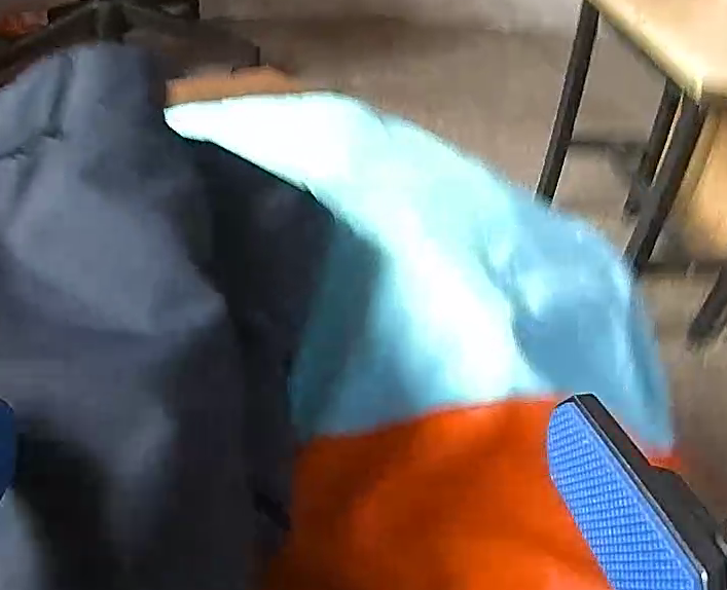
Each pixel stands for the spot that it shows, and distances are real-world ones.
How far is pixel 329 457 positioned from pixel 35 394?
10.9 centimetres

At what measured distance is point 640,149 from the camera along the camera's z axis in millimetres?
998

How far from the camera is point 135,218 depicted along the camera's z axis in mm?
159

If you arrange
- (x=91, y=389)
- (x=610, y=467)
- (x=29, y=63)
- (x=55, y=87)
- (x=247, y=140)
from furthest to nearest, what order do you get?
1. (x=29, y=63)
2. (x=247, y=140)
3. (x=55, y=87)
4. (x=91, y=389)
5. (x=610, y=467)

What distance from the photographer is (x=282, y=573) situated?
0.18 m

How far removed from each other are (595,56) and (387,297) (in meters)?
1.65

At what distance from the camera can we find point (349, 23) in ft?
5.35

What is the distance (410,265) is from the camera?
0.798 ft

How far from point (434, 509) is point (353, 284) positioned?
0.09 m

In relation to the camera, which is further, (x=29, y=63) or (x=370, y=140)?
(x=29, y=63)

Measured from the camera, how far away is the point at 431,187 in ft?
0.91

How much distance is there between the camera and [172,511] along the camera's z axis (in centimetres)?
11.4

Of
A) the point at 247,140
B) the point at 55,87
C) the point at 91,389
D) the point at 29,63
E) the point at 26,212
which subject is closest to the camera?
the point at 91,389

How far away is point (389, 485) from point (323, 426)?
0.107 ft

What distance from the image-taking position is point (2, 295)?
0.14m

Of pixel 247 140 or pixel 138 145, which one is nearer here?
pixel 138 145

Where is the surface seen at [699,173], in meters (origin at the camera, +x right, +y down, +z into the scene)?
(0.624, -0.203, 1.029)

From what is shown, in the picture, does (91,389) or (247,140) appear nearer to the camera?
(91,389)

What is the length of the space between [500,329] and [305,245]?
77mm

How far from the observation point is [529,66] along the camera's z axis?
1.52 meters

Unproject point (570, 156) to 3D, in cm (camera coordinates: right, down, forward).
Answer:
(43.3, -27.5, 123.9)

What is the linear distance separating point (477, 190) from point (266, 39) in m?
1.41

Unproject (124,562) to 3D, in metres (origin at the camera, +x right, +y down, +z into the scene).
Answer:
(-0.043, 0.051, 0.105)
